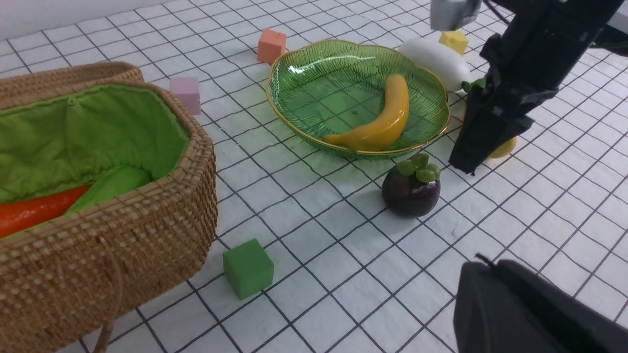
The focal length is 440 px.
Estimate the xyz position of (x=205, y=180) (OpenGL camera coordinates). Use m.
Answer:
(-0.093, 0.001, -0.370)

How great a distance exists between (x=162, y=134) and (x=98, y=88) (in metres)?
0.069

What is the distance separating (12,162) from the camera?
0.401 metres

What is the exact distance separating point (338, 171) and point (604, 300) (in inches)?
12.58

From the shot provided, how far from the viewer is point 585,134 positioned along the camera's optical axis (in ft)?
2.214

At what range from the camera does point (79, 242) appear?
0.305 meters

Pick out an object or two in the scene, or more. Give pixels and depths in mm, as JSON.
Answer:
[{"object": "banana", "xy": [378, 123], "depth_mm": 558}]

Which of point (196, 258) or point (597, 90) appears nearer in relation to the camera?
point (196, 258)

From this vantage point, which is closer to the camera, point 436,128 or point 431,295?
point 431,295

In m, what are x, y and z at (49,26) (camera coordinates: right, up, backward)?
(-0.409, 0.238, -0.680)

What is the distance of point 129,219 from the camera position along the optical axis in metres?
0.324

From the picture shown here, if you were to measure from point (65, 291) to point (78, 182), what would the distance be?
0.507 feet

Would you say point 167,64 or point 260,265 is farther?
point 167,64

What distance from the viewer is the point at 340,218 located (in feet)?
1.647

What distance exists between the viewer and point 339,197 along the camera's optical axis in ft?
1.724

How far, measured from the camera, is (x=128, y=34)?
710mm

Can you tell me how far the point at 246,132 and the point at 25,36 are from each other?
0.390m

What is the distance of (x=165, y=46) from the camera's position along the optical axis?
69.4 centimetres
